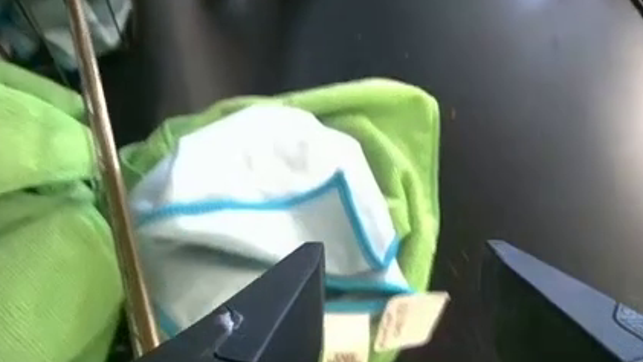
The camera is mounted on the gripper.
### The gripper should point straight at the lime green microfiber towel at (2, 278). How far must it move in each in-plane direction (cm)?
Left by 16.0 centimeters, down by 5.0 centimeters.

### Determine if the end effector, advanced 20 centimeters along its pointing direction, would still be short of the lime green microfiber towel at (2, 278). Reply YES or NO.
NO.

